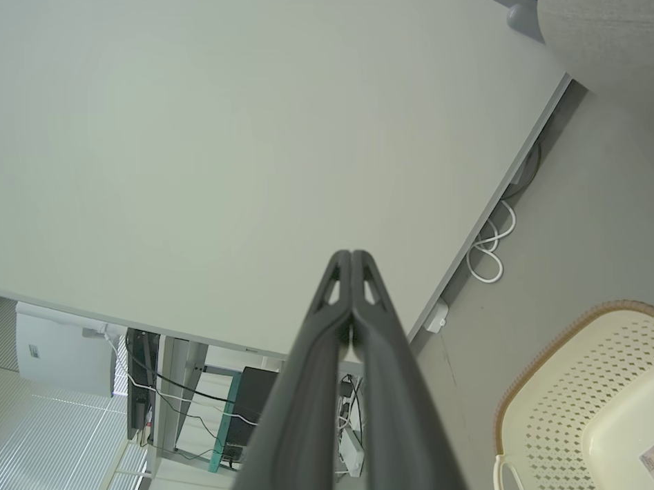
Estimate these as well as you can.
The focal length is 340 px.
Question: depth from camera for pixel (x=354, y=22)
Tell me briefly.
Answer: The camera is 57.0cm from pixel (x=354, y=22).

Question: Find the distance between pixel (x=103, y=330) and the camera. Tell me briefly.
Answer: That's 112.9cm.

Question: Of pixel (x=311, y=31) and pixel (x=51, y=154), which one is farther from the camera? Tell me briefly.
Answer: The farther one is pixel (x=51, y=154).

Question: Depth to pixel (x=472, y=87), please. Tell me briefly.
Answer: Approximately 61.9cm.

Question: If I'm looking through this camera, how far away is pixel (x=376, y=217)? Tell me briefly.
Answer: About 76.5cm from the camera.

